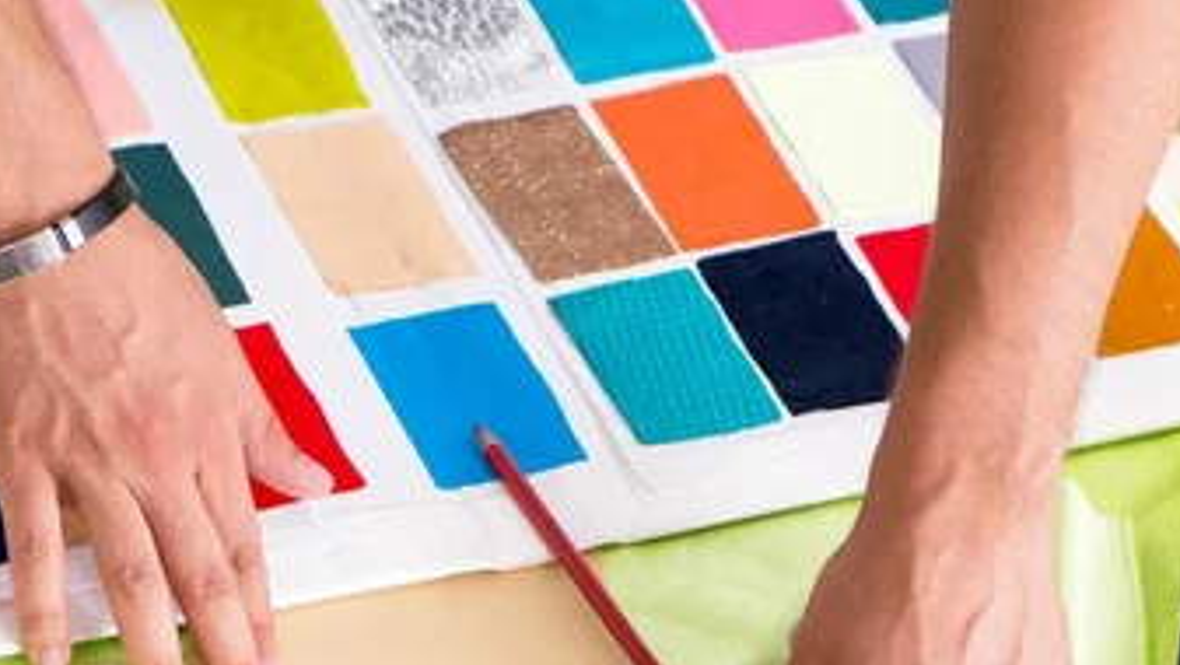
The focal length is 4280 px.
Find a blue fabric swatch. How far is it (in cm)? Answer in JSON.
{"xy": [467, 393], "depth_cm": 154.2}
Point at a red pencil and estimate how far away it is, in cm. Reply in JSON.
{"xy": [614, 617], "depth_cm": 147.7}
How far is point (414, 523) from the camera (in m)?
1.495
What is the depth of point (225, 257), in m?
1.568
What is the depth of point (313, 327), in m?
1.553
